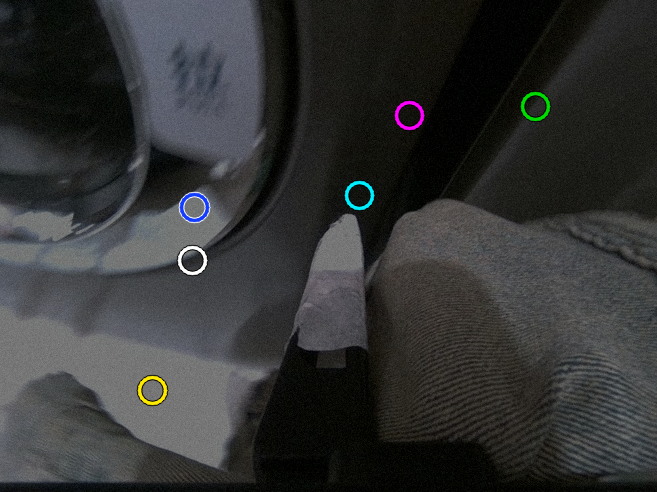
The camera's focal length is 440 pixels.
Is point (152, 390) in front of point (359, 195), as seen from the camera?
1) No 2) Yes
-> 1
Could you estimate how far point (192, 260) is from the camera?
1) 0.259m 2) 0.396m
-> 2
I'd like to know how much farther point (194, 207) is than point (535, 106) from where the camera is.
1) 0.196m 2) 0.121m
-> 2
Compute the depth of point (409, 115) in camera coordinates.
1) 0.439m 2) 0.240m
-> 2
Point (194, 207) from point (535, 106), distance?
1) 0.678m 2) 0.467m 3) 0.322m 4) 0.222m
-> 4
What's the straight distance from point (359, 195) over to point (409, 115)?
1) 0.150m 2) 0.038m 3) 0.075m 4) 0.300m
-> 3
